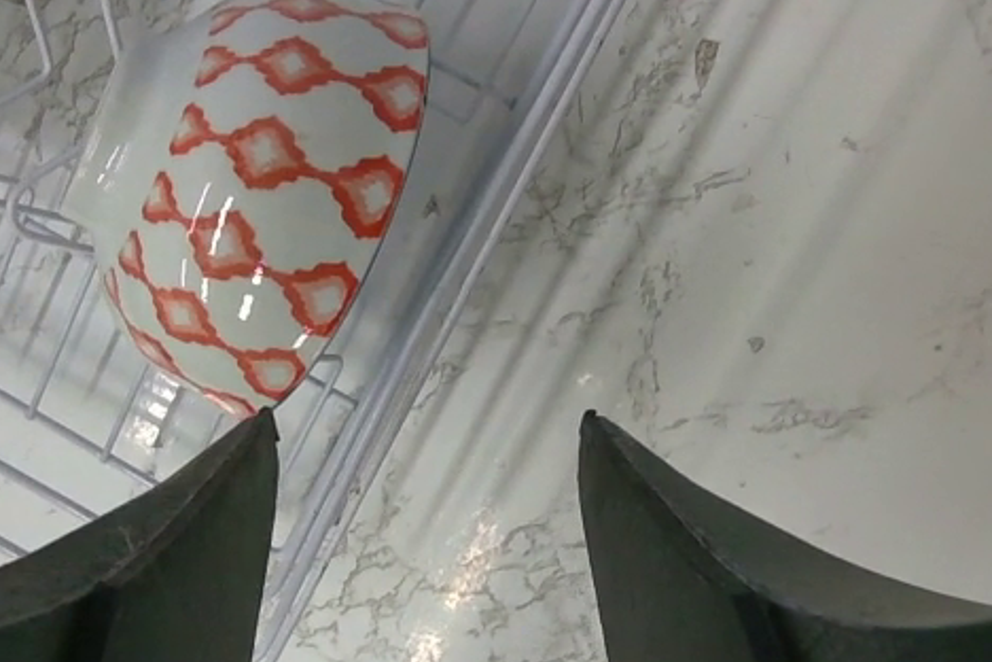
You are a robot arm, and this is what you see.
**How far should I advance the hand so its fingertips are level with the orange-and-white patterned bowl at column 236, row 187 in centimetres? Leave out the unit.**
4.8

**What lateral offset separates the orange-and-white patterned bowl at column 236, row 187 from the gripper's fingertips in centimetres? Leave out the unit. Positive means right.**
-3.8

